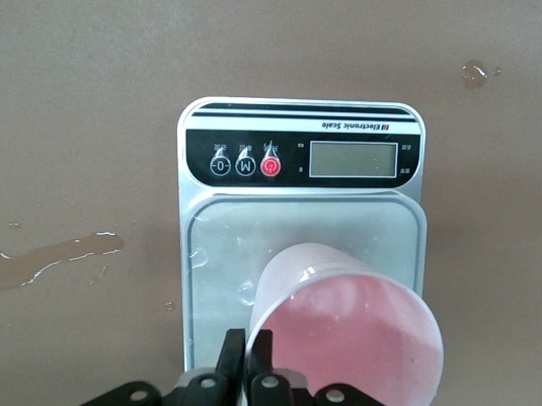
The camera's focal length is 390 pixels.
pixel of the pink cup	(352,338)
